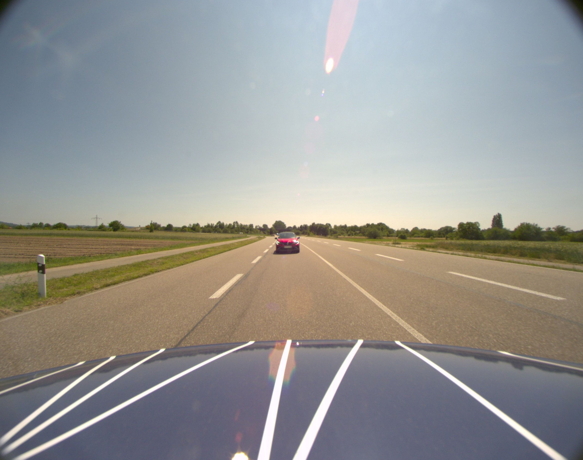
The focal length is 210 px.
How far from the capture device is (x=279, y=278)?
7623 mm

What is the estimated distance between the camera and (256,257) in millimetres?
14588

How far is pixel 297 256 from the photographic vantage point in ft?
46.6

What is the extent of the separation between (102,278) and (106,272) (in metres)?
1.06

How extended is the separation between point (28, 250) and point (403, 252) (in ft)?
122

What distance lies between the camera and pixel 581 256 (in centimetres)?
1406

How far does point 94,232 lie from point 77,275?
69008 millimetres

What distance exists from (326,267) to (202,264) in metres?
7.22

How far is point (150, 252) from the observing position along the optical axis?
1811cm

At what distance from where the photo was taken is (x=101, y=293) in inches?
248

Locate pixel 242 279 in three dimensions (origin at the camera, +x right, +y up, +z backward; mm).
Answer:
(-1833, -1844, -7851)

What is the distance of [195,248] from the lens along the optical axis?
23311 mm

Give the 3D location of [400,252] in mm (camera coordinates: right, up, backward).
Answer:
(7971, -1630, -15456)

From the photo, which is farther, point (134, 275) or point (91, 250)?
point (91, 250)

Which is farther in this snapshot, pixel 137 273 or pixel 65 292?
pixel 137 273

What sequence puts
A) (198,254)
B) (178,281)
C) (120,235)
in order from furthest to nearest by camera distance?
(120,235)
(198,254)
(178,281)

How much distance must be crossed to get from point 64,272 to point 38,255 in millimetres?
14993

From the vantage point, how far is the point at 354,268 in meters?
9.28

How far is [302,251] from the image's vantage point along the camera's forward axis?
59.3ft

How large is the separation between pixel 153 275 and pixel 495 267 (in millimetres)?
14321

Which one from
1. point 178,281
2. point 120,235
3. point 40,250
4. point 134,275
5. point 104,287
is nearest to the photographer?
point 104,287

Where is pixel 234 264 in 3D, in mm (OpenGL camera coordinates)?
(-3170, -1916, -11653)

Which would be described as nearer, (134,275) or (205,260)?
(134,275)
